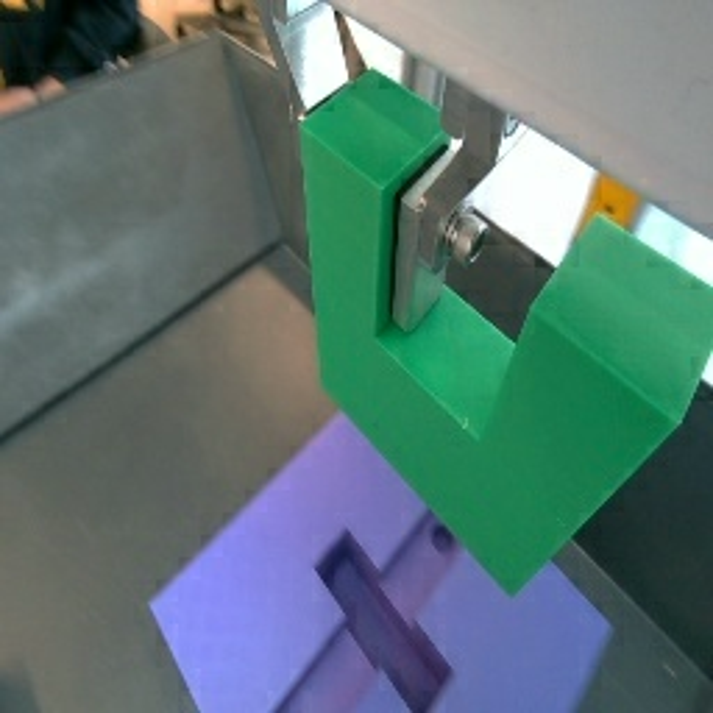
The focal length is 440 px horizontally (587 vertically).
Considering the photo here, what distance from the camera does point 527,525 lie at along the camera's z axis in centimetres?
13.5

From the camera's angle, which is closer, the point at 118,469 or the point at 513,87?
the point at 513,87

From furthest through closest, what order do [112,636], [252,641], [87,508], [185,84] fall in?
1. [185,84]
2. [87,508]
3. [112,636]
4. [252,641]

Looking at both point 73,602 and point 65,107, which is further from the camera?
point 65,107

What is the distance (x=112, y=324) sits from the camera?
1.531 ft

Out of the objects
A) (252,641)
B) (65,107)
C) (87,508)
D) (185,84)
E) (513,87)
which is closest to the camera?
(513,87)

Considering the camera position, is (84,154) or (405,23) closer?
(405,23)

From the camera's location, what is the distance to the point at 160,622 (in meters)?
0.294

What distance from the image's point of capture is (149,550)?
0.372 metres

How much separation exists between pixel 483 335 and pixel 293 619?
0.225 meters

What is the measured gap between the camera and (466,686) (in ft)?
0.920

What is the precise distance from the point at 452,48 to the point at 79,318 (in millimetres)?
482

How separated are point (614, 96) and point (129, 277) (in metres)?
0.503

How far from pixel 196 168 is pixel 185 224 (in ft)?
0.176

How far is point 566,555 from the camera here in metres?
0.379

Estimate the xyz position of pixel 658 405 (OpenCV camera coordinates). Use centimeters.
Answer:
(5.9, 0.7, 8.3)

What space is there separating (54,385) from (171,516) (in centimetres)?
17.2

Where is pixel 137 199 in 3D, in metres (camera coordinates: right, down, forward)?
(-0.237, -0.132, 0.485)

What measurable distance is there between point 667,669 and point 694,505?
108 millimetres

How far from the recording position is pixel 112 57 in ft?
2.458

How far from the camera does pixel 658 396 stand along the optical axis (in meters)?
0.083

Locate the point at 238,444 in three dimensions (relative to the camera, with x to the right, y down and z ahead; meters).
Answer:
(-0.108, 0.065, 0.425)

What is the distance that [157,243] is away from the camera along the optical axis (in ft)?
1.619
